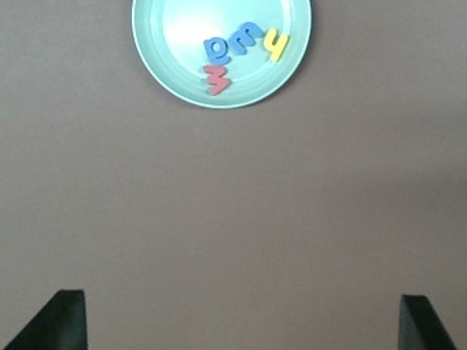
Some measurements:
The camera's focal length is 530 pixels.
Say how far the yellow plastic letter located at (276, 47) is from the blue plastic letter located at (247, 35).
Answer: 3.6 cm.
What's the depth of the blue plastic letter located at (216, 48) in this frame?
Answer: 60.8 cm.
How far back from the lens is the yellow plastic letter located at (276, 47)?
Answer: 60.7 cm.
